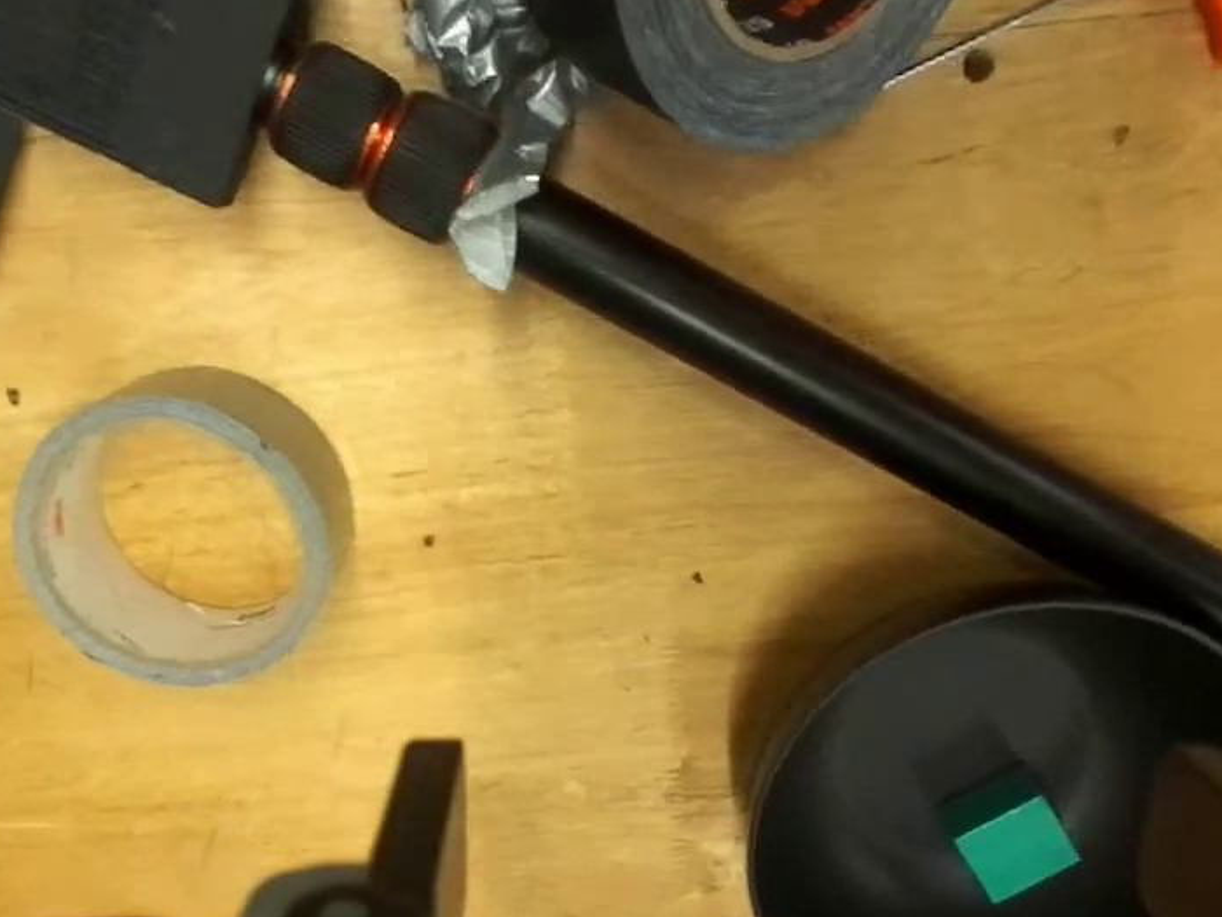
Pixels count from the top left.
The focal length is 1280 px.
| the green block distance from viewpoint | 17 inches |
